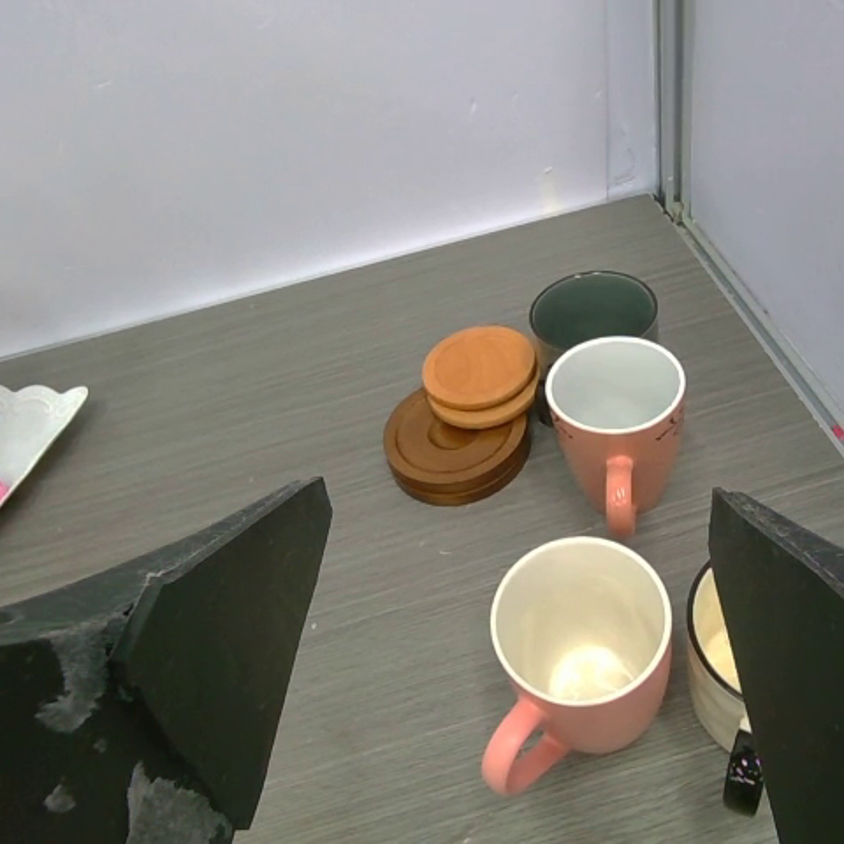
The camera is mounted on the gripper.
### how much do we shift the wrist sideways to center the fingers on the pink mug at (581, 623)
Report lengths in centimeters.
3.1 centimeters to the right

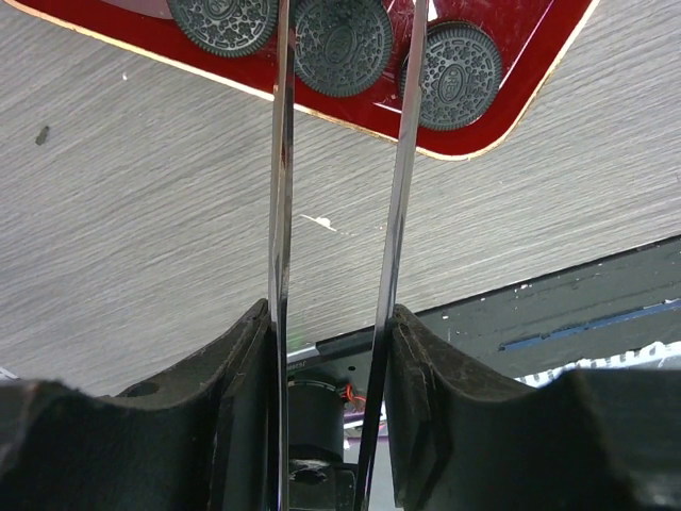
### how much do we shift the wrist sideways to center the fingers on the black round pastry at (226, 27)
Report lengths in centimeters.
4.4 centimeters to the left

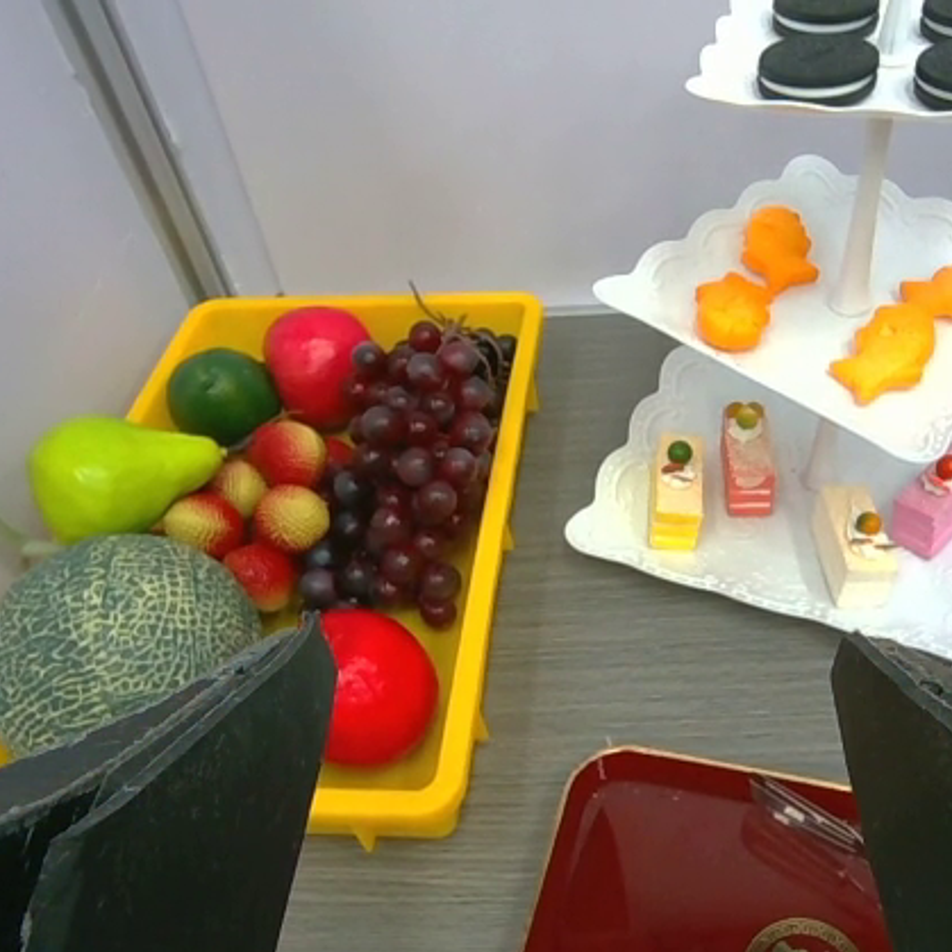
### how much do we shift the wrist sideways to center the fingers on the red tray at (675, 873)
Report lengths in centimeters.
3.4 centimeters to the right

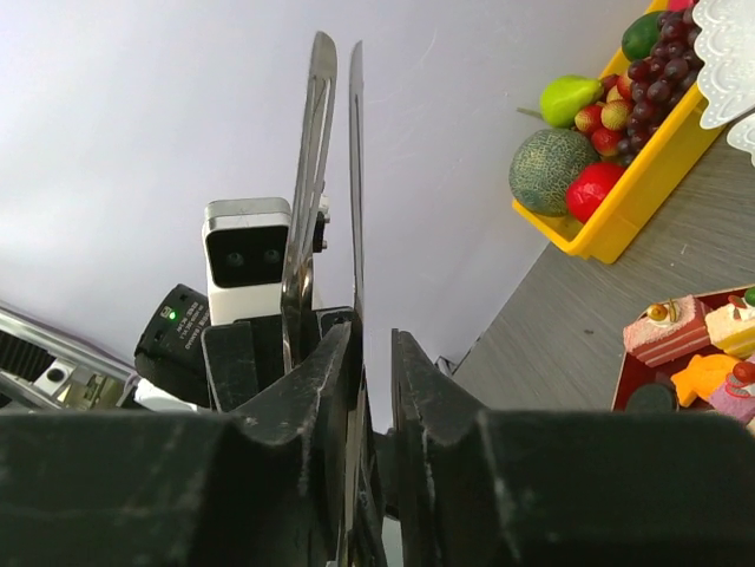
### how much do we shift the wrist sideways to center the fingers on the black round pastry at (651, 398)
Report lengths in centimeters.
22.5 centimeters to the right

